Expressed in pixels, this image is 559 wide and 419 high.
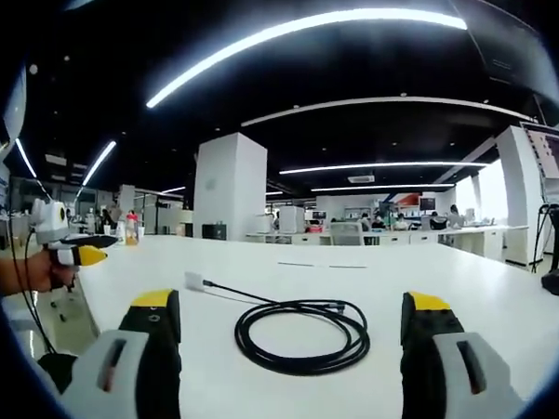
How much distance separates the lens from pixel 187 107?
105.08 inches

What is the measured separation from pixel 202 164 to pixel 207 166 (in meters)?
0.18

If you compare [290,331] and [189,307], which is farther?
[189,307]

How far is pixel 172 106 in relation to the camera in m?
2.56

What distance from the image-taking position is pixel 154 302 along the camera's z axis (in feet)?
0.28

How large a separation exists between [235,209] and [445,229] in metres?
3.58

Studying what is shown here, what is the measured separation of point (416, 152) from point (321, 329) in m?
5.12

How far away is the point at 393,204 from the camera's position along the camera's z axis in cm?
517.5

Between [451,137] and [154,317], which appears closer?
[154,317]

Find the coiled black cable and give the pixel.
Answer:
[302,333]

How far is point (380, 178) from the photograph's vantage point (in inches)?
201.89

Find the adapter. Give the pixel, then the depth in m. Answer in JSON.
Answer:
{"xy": [194, 281], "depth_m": 0.344}

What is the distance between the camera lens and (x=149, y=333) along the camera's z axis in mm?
59

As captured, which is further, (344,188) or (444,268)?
(344,188)

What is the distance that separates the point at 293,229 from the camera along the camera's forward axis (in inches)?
110.37

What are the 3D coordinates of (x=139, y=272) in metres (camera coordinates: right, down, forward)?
(-0.371, 0.164, 0.398)

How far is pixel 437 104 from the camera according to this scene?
2069mm

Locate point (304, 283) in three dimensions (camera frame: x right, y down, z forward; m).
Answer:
(0.055, 0.166, 0.414)

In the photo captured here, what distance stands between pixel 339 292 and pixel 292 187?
5254 mm

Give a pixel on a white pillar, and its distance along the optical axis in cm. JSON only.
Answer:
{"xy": [228, 186], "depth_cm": 334.2}
